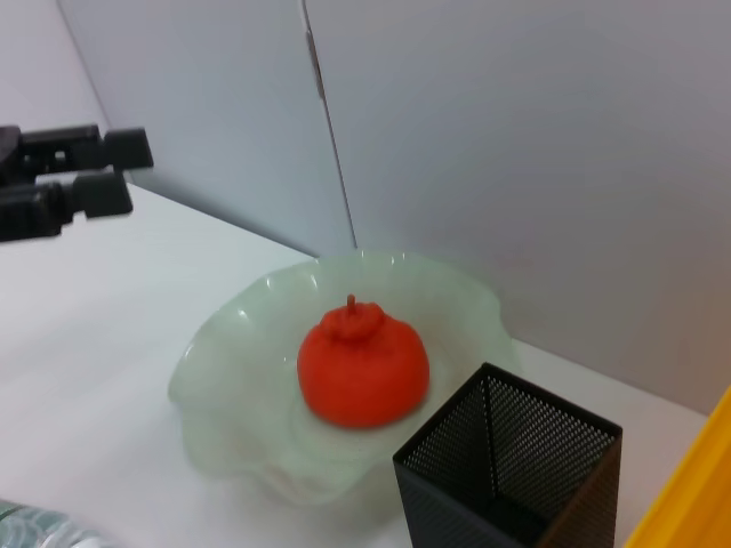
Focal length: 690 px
[request] Depth ordering question: the surface at (107, 399) in front of the surface at (286, 263) relative to the camera?
[reply] Yes.
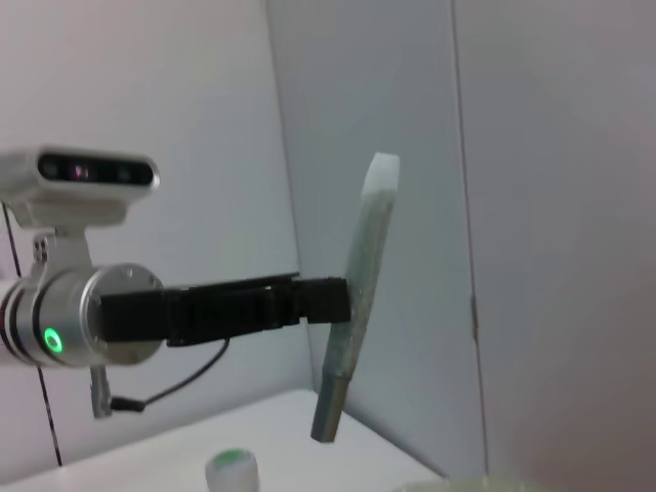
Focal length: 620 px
[request] Depth ordering question: the surface at (344, 65) in front of the surface at (536, 255) relative to the camera?
[reply] No.
